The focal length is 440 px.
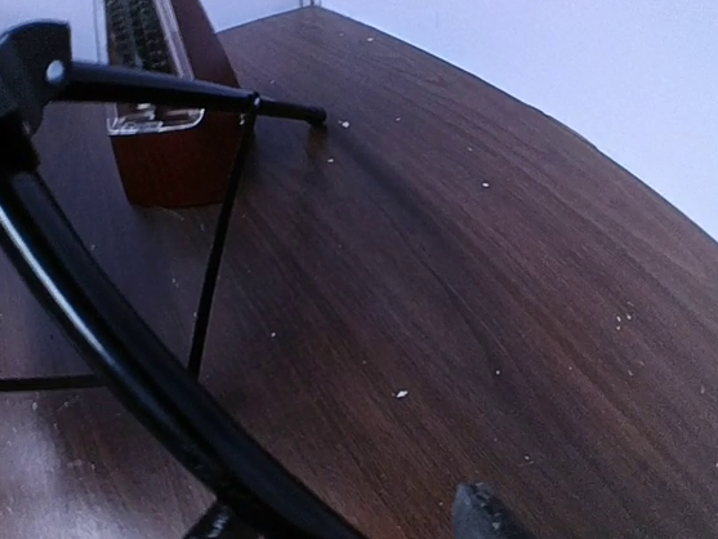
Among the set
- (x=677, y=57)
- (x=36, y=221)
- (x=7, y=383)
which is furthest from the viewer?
(x=677, y=57)

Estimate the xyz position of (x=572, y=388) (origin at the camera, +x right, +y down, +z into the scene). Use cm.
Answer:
(11.7, 6.5, 21.5)

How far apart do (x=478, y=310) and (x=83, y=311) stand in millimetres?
217

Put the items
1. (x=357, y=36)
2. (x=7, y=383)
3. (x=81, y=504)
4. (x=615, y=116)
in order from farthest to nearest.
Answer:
1. (x=357, y=36)
2. (x=615, y=116)
3. (x=7, y=383)
4. (x=81, y=504)

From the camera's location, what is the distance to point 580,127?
1.199 ft

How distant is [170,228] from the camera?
0.302 meters

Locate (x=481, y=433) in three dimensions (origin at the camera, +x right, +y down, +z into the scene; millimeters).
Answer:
(61, 82, 203)

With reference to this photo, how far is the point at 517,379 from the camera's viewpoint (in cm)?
22.0

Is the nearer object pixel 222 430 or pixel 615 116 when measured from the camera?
pixel 222 430

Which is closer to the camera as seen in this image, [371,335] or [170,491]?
[170,491]

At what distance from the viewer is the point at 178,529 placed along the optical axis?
6.81 inches

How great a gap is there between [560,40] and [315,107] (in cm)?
24.1

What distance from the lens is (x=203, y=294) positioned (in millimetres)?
264

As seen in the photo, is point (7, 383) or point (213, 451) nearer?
point (213, 451)

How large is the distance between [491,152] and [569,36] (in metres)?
0.141

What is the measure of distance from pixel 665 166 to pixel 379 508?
0.343m

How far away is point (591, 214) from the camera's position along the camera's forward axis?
0.299 metres

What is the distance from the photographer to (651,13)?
9.89 inches

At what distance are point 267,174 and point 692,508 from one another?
1.202 feet

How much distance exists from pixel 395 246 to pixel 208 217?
13.8cm

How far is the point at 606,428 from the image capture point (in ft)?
0.649

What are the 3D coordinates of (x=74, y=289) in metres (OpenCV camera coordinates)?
(-0.054, 0.004, 0.071)

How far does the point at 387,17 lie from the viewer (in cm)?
53.3
